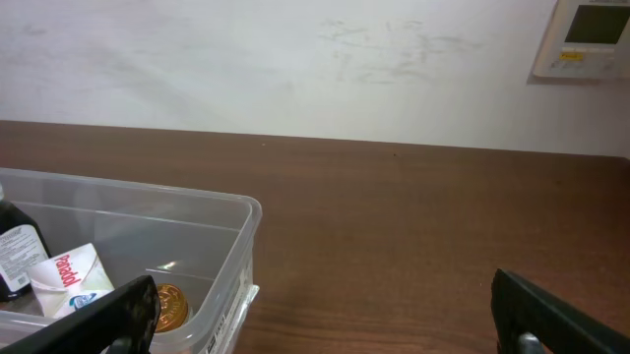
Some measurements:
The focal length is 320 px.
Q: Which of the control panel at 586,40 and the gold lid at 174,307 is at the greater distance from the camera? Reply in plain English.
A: Between the control panel at 586,40 and the gold lid at 174,307, the one lying at greater depth is the control panel.
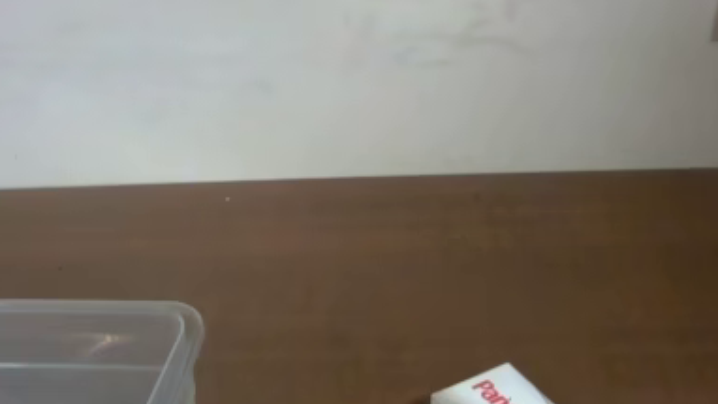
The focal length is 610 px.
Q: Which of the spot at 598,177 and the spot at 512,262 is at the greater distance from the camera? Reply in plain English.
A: Between the spot at 598,177 and the spot at 512,262, the one lying at greater depth is the spot at 598,177.
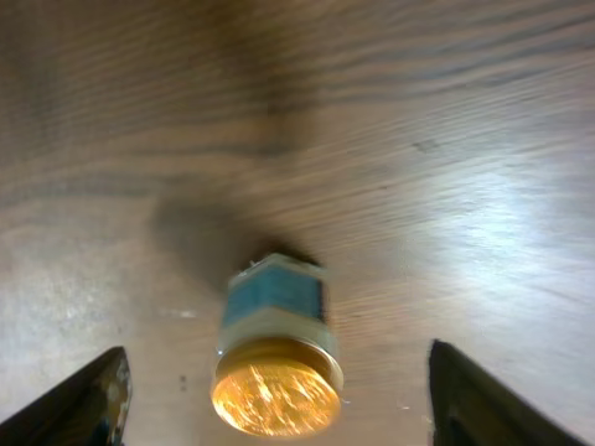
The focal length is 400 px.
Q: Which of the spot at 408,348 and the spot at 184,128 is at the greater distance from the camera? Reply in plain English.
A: Between the spot at 408,348 and the spot at 184,128, the one lying at greater depth is the spot at 408,348.
